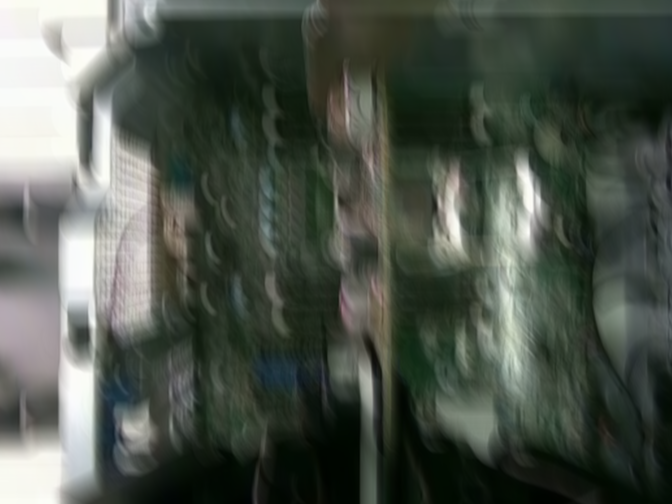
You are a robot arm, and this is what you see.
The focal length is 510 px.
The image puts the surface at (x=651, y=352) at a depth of 0.35 m.
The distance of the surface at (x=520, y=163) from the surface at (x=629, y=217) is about 0.12 m.
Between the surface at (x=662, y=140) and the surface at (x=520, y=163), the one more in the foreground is the surface at (x=520, y=163).
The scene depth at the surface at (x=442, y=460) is 0.10 m.
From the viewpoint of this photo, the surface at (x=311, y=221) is 0.37 m away.
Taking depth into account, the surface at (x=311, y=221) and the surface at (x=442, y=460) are 0.29 m apart.
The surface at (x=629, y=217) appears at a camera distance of 0.38 m.
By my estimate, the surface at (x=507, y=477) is 0.10 m from the camera.
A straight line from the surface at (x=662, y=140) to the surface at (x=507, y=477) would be 0.38 m long.
